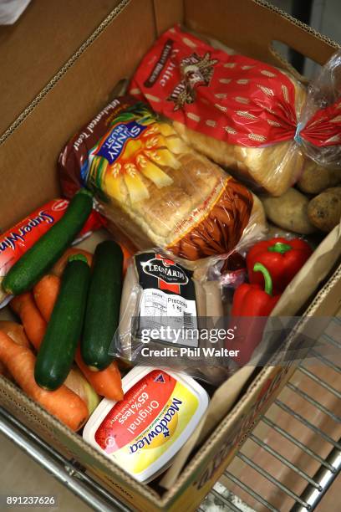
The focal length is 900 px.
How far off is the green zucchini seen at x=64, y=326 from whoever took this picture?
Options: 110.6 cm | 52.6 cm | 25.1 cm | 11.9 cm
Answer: 110.6 cm
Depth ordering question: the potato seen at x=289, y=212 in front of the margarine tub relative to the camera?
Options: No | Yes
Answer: No
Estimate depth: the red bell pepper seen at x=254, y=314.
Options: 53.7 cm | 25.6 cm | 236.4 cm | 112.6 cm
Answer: 112.6 cm
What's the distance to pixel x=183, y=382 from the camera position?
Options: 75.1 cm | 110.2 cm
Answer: 110.2 cm
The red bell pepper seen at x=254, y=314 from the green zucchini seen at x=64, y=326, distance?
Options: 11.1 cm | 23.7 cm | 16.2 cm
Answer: 23.7 cm
